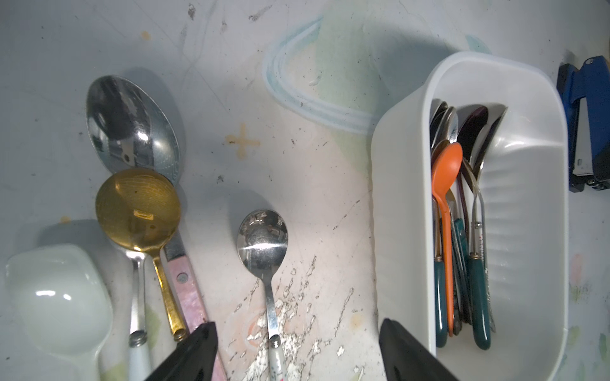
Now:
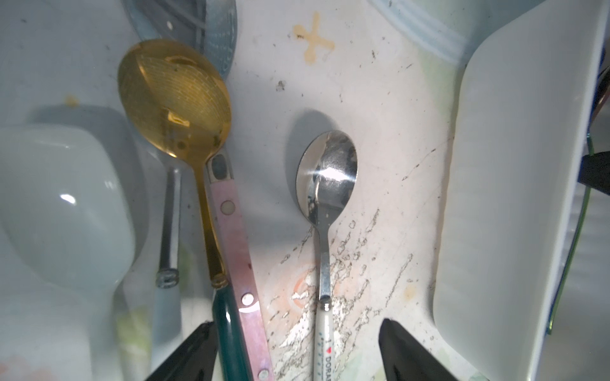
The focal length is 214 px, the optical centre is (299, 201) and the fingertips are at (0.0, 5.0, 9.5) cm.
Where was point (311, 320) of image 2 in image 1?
[266, 356]
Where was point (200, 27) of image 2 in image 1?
[151, 156]
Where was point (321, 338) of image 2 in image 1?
[274, 372]
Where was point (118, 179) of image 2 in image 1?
[98, 273]
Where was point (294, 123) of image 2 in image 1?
[234, 202]
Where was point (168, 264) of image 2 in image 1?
[137, 328]
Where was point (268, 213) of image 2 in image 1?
[219, 273]
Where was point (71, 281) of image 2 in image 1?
[65, 349]
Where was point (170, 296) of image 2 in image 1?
[141, 352]
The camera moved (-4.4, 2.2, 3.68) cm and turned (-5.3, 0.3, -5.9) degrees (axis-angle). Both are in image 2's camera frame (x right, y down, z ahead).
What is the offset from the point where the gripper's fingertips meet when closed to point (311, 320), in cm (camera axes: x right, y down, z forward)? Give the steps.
In image 1: (266, 356)
Lens distortion: small
Corrected for the turn = (266, 356) rotated by (5.3, -0.3, 5.9) degrees = (253, 324)
Parallax in x = 253 - 311 = -58 px
Pixels from centre = 253 - 299 = -46 px
Depth = (focal length × move right - pixels from centre × move ahead) / parallax = (214 × (-4.4) - (-46) × 3.68) / (-58) = (-941.6 - (-169.28)) / (-58) = -772.32 / (-58) = 13.3 cm
Right of the camera ≈ 0.8 cm
Down from the camera ≈ 6.9 cm
From the fingertips = (right, down, depth) - fingertips = (0.8, 6.9, 13.3) - (0.0, 5.0, 9.5) = (0.8, 1.9, 3.8) cm
Between the fingers? no
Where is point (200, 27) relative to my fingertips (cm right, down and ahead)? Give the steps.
In image 1: (151, 156)
Lens distortion: small
Corrected for the turn = (151, 156) rotated by (5.3, -0.3, 5.9) degrees = (152, 119)
Parallax in y = 119 - 27 = 92 px
Pixels from centre = 119 - 201 = -82 px
Depth = (focal length × move down - pixels from centre × move ahead) / parallax = (214 × 2.2 - (-82) × 3.68) / 92 = (470.8 - (-301.76)) / 92 = 772.56 / 92 = 8.4 cm
Right of the camera ≈ -3.9 cm
Down from the camera ≈ -6.4 cm
From the fingertips = (right, down, depth) - fingertips = (-3.9, -6.4, 8.4) - (0.0, 5.0, 9.5) = (-3.9, -11.4, -1.1) cm
Between the fingers? no
